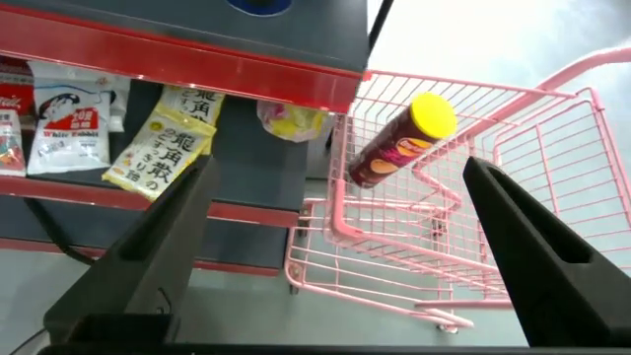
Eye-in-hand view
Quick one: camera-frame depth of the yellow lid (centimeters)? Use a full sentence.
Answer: Measured from the camera, the yellow lid is 41.6cm away.
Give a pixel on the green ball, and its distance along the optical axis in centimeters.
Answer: This image doesn't seem to have a green ball in it.
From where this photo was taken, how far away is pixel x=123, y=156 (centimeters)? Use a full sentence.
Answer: Pixel x=123, y=156 appears at a camera distance of 59.9cm.
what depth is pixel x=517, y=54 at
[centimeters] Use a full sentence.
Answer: Pixel x=517, y=54 appears at a camera distance of 183.7cm.
